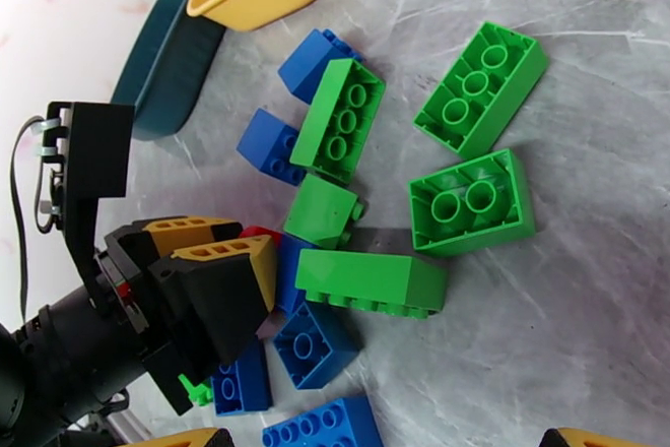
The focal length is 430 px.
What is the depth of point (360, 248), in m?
0.22
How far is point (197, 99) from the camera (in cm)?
39.6
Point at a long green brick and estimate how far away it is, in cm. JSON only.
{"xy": [482, 90], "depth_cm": 17.5}
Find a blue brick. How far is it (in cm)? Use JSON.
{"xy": [336, 436], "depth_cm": 18.4}
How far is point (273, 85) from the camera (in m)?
0.31
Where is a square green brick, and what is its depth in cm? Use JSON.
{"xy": [471, 206], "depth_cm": 16.8}
